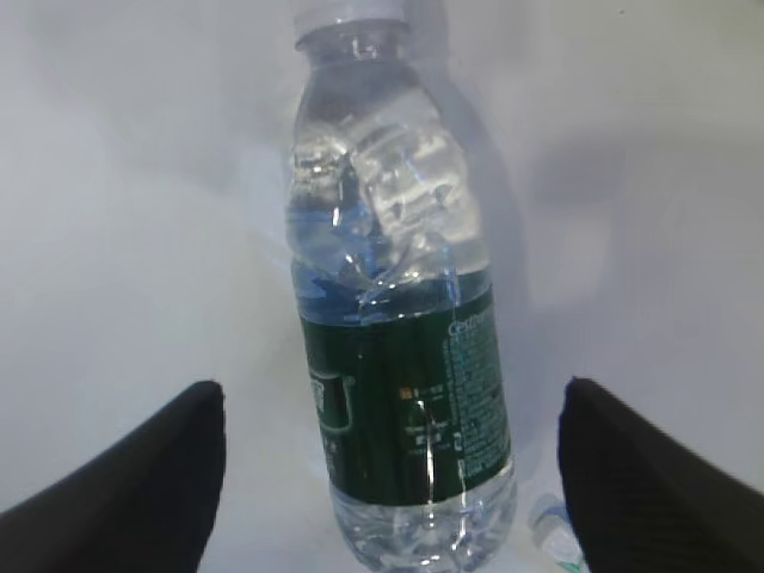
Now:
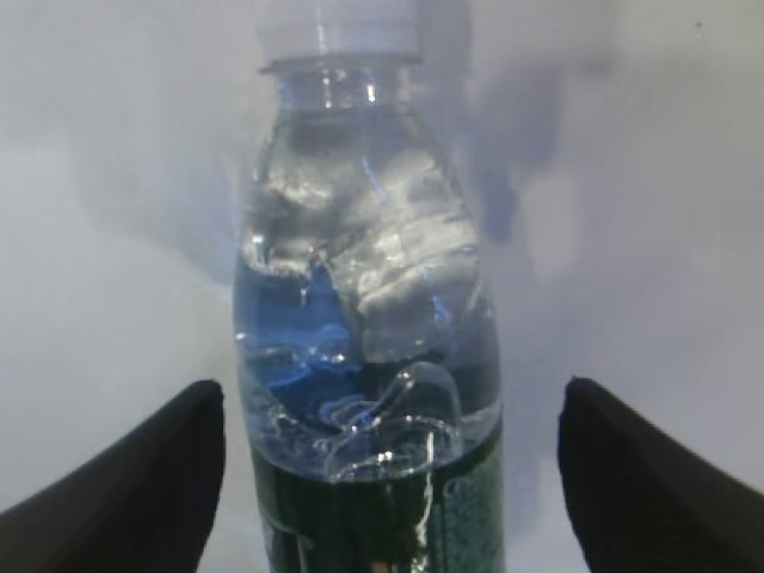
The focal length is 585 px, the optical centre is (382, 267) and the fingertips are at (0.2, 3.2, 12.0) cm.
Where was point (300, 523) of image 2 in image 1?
[343, 367]
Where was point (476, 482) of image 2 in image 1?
[473, 329]
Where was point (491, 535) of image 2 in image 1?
[489, 376]
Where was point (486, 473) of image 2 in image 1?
[480, 324]
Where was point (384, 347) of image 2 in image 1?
[397, 219]
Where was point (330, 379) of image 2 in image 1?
[358, 248]
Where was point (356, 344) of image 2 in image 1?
[376, 220]
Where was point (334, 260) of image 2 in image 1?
[357, 159]
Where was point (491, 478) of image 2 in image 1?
[485, 331]
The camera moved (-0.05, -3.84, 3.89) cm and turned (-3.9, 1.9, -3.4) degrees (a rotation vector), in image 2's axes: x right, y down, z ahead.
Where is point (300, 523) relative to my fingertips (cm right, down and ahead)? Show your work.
Same point in image 1: (343, 367)
Lens distortion: small
Without the rotation = (343, 367) rotated by (3.9, -1.9, 3.4) degrees = (319, 324)
Disparity in y = 324 - 523 = -199 px
Pixels from centre = 324 - 267 = 57 px
Depth = (focal length × move down - pixels from centre × move ahead) / disparity = (585 × (-3.84) - 57 × 3.89) / (-199) = (-2246.4 - 221.73) / (-199) = -2468.13 / (-199) = 12.4 cm
Right of the camera = (x - centre x) × depth / focal length = (300 - 382) × 12.4 / 585 = -1.7 cm
Down from the camera = (y - centre y) × depth / focal length = (523 - 267) × 12.4 / 585 = 5.4 cm
Offset = (right, down, depth) - fingertips = (-1.7, 5.4, 12.4) - (0.2, 3.2, 12.0) = (-1.9, 2.2, 0.4) cm
Between the fingers? no
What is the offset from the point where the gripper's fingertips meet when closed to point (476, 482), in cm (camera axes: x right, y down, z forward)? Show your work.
Same point in image 1: (473, 329)
Lens distortion: small
Without the rotation = (473, 329) rotated by (3.9, -1.9, 3.4) degrees = (450, 293)
Disparity in y = 293 - 482 = -189 px
Pixels from centre = 293 - 267 = 26 px
Depth = (focal length × move down - pixels from centre × move ahead) / disparity = (585 × (-3.84) - 26 × 3.89) / (-189) = (-2246.4 - 101.14) / (-189) = -2347.54 / (-189) = 12.4 cm
Right of the camera = (x - centre x) × depth / focal length = (476 - 382) × 12.4 / 585 = 2.0 cm
Down from the camera = (y - centre y) × depth / focal length = (482 - 267) × 12.4 / 585 = 4.6 cm
Offset = (right, down, depth) - fingertips = (2.0, 4.6, 12.4) - (0.2, 3.2, 12.0) = (1.8, 1.4, 0.4) cm
Between the fingers? maybe
